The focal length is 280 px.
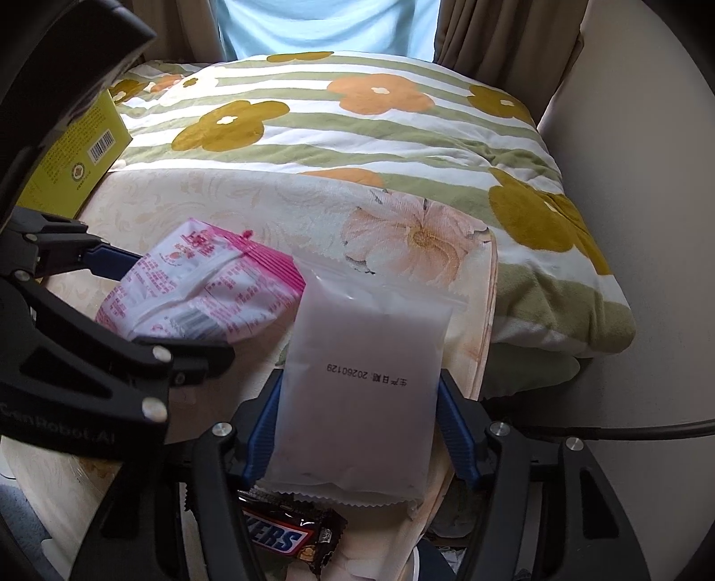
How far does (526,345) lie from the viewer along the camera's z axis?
0.32 m

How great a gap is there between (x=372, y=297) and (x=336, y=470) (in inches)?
2.63

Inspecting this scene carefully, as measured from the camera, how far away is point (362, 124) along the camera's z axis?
0.51 meters

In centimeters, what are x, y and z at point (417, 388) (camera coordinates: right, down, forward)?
(2.2, 3.0, 9.6)

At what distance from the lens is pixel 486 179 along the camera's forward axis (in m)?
0.38

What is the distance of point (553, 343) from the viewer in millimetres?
300

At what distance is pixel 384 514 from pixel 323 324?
92mm

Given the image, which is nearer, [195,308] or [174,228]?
[195,308]

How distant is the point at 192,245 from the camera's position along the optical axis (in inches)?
5.23

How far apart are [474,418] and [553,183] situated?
61.3cm

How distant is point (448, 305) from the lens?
115 millimetres

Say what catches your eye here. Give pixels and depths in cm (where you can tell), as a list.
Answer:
- plain white frosted packet [361, 380]: 9.2 cm
- yellow-green box [76, 160]
- pink packet [200, 286]: 11.9 cm
- striped flowered blanket [357, 124]: 50.7 cm

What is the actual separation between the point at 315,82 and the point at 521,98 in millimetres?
787

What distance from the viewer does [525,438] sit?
6.5cm

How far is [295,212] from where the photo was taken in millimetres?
168

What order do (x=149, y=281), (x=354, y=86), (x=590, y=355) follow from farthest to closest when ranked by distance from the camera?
(x=354, y=86)
(x=590, y=355)
(x=149, y=281)

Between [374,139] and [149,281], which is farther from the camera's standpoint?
[374,139]

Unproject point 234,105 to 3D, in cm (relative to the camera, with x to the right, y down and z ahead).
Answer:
(-33.5, -54.4, 54.0)
